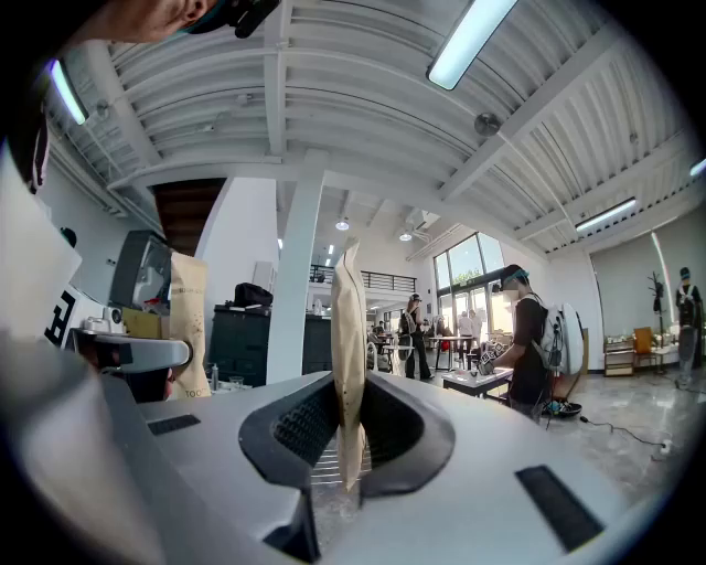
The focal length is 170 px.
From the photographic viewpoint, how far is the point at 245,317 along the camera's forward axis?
119.9 centimetres

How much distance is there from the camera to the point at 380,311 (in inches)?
288.83

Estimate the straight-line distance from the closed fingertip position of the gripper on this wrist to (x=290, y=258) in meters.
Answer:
1.100

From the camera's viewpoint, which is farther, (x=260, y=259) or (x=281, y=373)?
(x=260, y=259)

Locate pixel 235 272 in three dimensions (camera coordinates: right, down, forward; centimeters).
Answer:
(-144.8, -18.5, 176.5)

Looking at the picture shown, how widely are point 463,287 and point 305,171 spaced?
6258 mm

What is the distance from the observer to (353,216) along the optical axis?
22.194ft

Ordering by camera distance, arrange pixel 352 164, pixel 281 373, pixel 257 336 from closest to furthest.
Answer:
pixel 281 373 → pixel 257 336 → pixel 352 164

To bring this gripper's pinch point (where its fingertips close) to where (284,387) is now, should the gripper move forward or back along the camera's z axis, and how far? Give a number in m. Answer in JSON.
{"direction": "back", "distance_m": 0.026}

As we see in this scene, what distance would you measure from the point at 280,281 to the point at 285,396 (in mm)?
1069

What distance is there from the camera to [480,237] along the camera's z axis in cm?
484.7

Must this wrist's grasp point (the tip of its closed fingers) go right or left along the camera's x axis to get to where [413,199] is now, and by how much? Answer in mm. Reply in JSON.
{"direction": "right", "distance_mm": 667}

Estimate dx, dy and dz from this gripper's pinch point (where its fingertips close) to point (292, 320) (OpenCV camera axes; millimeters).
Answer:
(-384, 158, 897)

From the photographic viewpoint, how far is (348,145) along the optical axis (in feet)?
4.355

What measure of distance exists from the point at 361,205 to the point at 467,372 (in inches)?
249.38

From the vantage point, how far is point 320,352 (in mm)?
1381

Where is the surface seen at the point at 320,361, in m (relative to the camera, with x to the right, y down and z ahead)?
(-0.300, 0.647, 1.366)

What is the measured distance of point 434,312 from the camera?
6.523 metres

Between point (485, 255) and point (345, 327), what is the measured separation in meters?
6.418

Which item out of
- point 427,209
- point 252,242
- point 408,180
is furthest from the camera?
point 252,242

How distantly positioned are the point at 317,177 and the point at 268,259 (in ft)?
7.675

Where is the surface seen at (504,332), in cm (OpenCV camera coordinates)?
(434.1, 131.9, 377.3)

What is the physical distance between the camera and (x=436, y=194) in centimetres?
174.1

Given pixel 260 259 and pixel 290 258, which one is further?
pixel 260 259

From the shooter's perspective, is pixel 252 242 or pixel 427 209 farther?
pixel 252 242

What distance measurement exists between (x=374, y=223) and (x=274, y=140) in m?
6.436

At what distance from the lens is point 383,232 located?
24.761 feet
